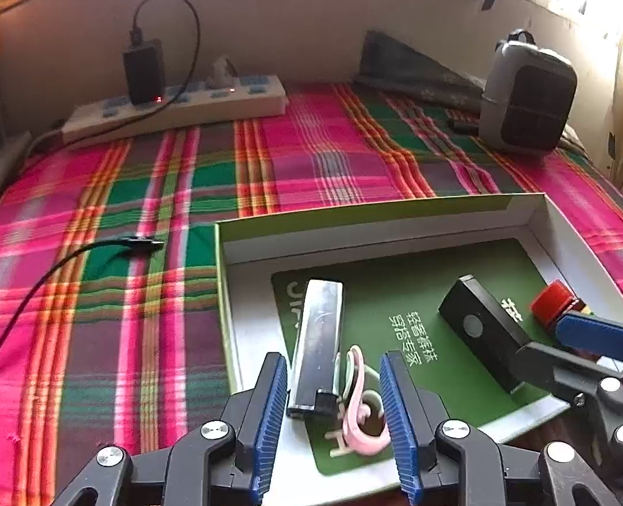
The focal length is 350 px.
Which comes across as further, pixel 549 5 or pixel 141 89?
pixel 549 5

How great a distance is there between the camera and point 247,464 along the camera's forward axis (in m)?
0.070

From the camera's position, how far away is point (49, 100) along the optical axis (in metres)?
0.363

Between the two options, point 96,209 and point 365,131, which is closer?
point 96,209

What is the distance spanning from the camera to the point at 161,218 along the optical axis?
24.3cm

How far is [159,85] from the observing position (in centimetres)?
33.6

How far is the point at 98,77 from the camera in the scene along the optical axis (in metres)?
0.370

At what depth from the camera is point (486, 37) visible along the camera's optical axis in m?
0.422

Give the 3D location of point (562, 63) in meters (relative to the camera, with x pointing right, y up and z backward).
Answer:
(0.272, 0.216, -0.278)

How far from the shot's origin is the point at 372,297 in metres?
0.200

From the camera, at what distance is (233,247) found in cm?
20.3

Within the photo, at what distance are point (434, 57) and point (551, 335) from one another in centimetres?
43.3

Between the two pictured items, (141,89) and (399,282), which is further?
(141,89)

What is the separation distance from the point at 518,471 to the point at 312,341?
0.384ft

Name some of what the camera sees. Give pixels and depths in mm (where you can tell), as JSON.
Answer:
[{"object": "pink clip", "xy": [360, 412], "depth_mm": 137}, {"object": "red-capped jar", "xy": [556, 300], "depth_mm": 170}, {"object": "power strip", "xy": [176, 107], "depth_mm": 333}, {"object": "loose black cable", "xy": [27, 300]}, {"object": "silver bar", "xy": [317, 340], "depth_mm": 167}, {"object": "shallow box", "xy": [556, 225], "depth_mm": 223}]

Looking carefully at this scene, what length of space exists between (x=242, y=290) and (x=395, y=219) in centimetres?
10.2

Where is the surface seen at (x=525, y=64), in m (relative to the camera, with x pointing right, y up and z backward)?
(0.216, 0.199, -0.278)

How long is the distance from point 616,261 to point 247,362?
13.03 inches
